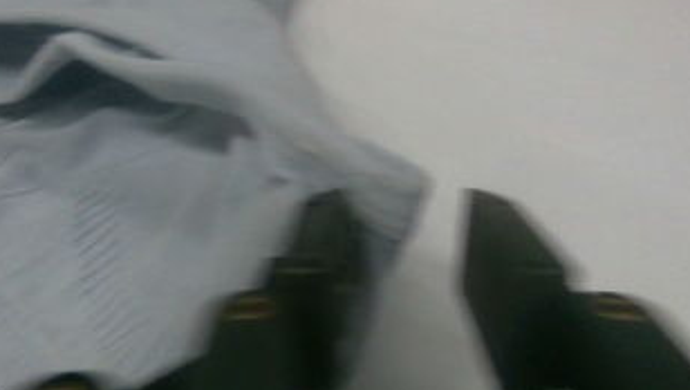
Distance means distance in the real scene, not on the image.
The distance from the spot at pixel (48, 330) to the spot at pixel (63, 243) is 3.3 cm.
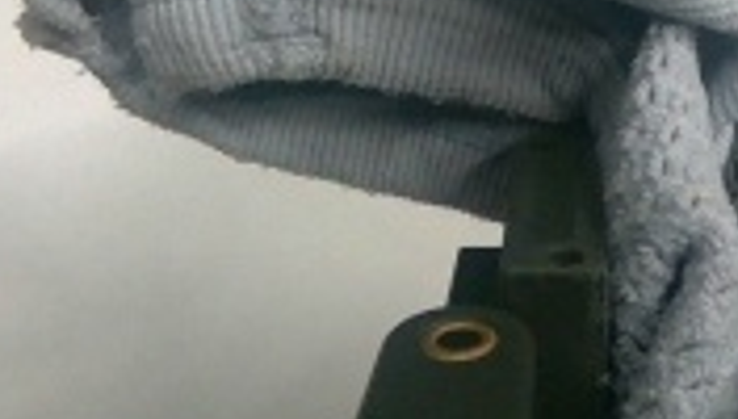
The distance from the spot at pixel (400, 278) to the spot at pixel (111, 412) is 9.2 cm.
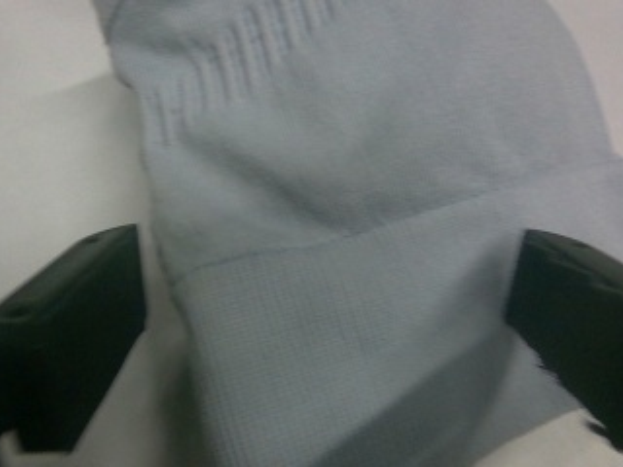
The distance from the spot at pixel (345, 146) to the spot at pixel (380, 88) is 1.7 cm.
